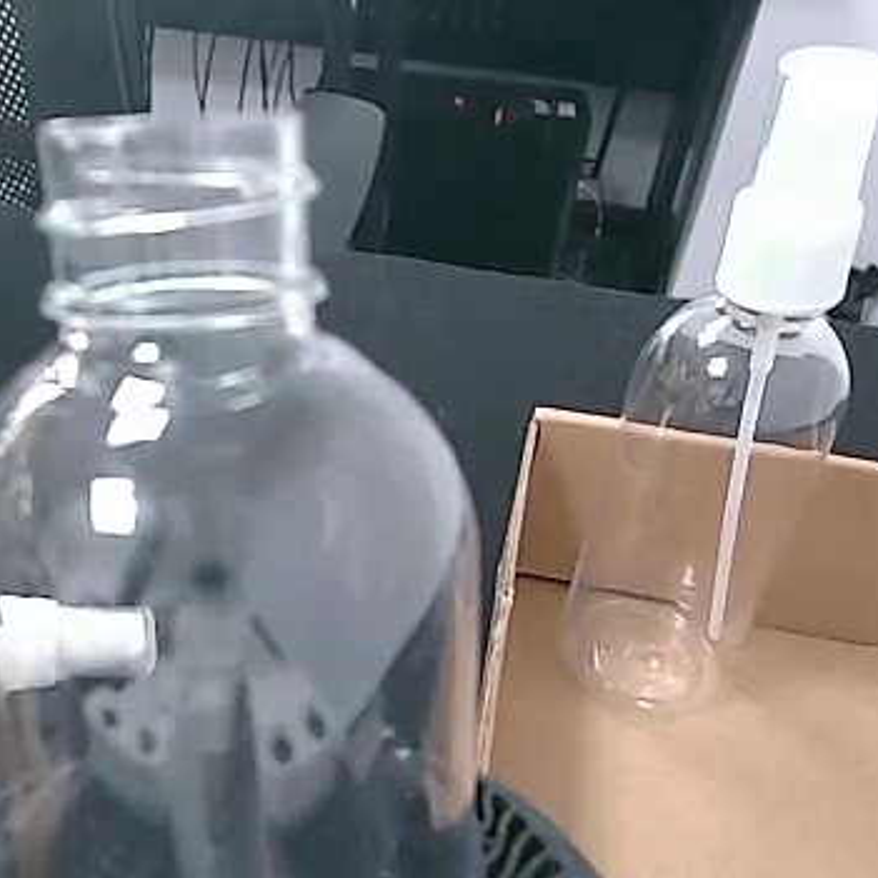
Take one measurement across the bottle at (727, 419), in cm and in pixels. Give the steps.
Actual size ≈ 15.7 cm
Endpoints: (620, 699), (869, 53)
Size in the image = √((869 - 620)² + (699 - 53)²) = 692 px
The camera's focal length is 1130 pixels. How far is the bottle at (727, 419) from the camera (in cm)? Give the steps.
Distance from the camera = focal length · actual size / size in the image = 1130 · 15.7 / 692 = 25.6 cm
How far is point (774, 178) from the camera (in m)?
0.226
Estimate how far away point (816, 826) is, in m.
0.276
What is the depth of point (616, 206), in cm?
185.7
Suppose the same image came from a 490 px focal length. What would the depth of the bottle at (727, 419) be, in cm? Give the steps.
Distance from the camera = focal length · actual size / size in the image = 490 · 15.7 / 692 = 11.1 cm
